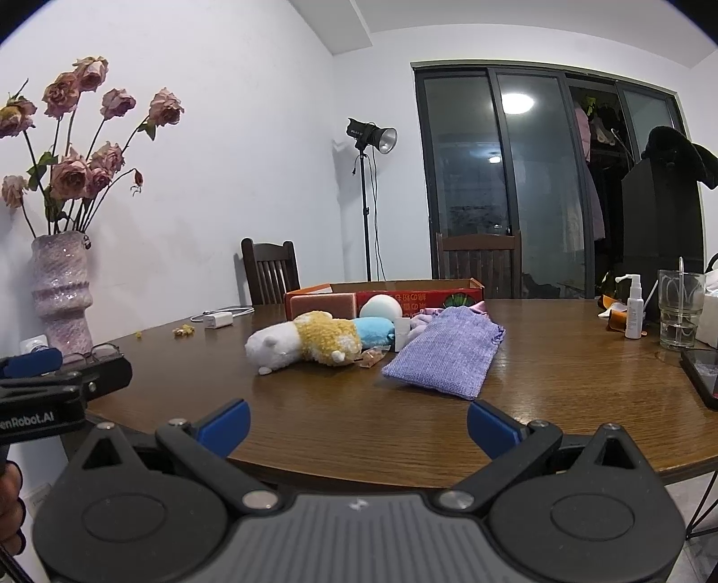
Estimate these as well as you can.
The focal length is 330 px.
The table near 539,395: more than 0.6 m from the lens or not? Yes or no? -> no
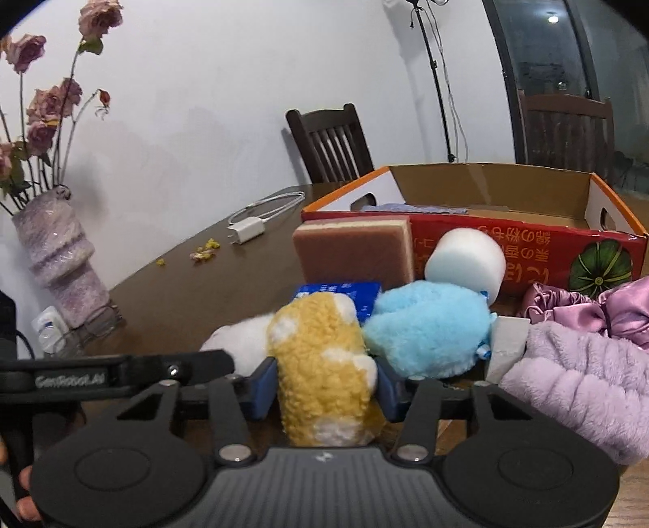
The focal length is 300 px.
The blue plush near 426,329: more than 0.4 m from the lens or not? Yes or no? -> no
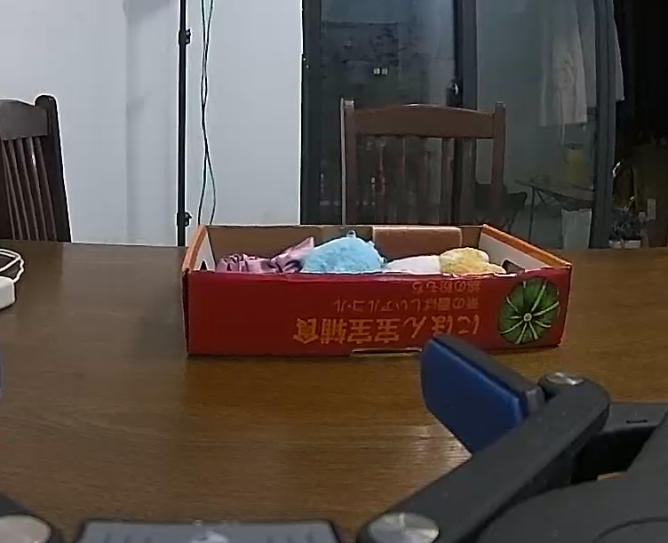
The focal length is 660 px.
Point 393,3: more than 6 m from the lens or not? Yes or no? -> no
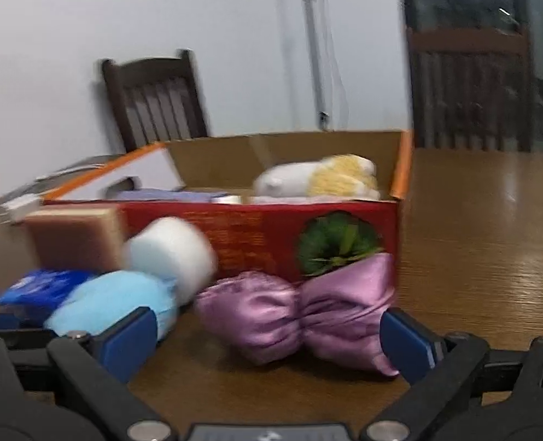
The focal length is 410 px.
The purple satin bow near 302,315: more than 0.5 m from the lens or not? Yes or no? -> no
